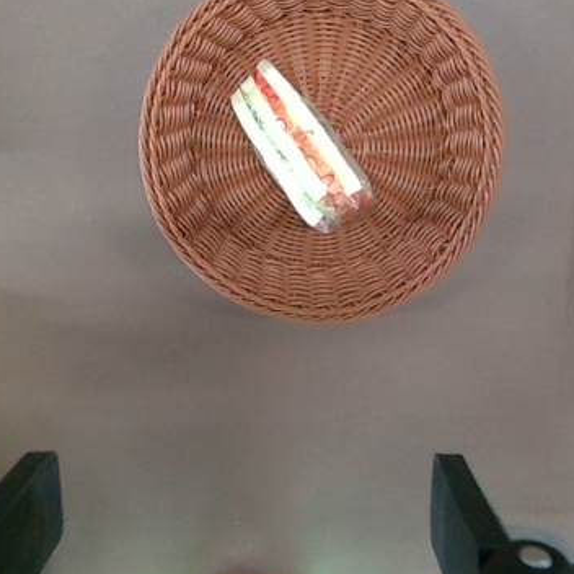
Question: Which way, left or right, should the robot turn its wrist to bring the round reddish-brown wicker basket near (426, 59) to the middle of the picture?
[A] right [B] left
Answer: [A] right

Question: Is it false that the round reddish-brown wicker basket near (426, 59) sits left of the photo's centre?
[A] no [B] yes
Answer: [B] yes

